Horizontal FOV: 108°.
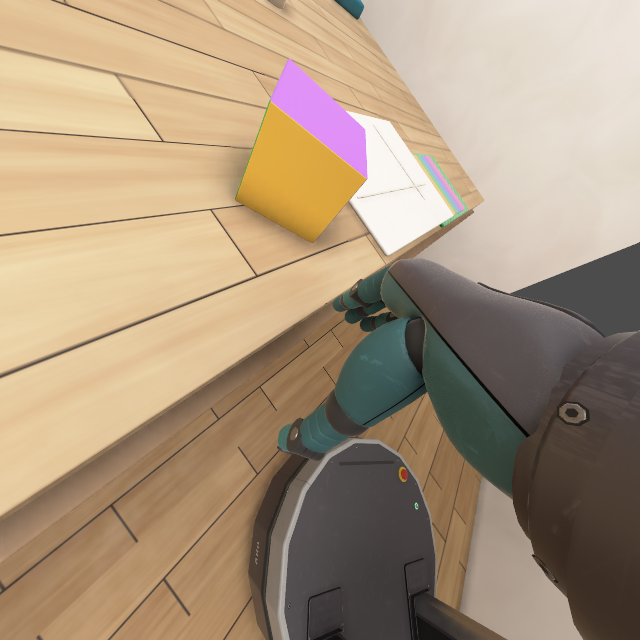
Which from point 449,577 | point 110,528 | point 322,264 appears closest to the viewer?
point 322,264

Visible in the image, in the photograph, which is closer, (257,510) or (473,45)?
(257,510)

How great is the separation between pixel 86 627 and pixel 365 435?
0.978 metres

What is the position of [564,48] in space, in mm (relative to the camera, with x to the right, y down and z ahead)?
(1139, -1264, 1071)

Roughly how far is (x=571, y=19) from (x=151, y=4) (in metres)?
1.797

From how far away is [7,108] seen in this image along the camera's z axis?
163 mm

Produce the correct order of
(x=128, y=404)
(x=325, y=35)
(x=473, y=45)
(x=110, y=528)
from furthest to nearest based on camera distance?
1. (x=473, y=45)
2. (x=325, y=35)
3. (x=110, y=528)
4. (x=128, y=404)

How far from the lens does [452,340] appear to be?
63 mm

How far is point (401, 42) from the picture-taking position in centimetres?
139.3

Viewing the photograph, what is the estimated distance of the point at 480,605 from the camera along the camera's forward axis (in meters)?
1.031

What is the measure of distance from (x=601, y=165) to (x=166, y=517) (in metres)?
2.326

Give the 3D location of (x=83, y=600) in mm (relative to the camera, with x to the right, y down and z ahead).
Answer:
(-546, 647, 531)

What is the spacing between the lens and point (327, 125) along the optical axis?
21.1 cm

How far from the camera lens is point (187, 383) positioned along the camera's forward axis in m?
0.161

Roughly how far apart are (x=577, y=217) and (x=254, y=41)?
176.1cm

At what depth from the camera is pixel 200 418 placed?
786 mm

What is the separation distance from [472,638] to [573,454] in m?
0.983

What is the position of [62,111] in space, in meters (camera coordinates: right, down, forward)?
(-0.205, -0.166, 0.183)

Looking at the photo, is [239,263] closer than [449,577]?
Yes

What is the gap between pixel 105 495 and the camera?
1.992ft

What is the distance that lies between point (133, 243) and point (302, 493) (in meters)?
0.723

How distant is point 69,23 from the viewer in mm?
217
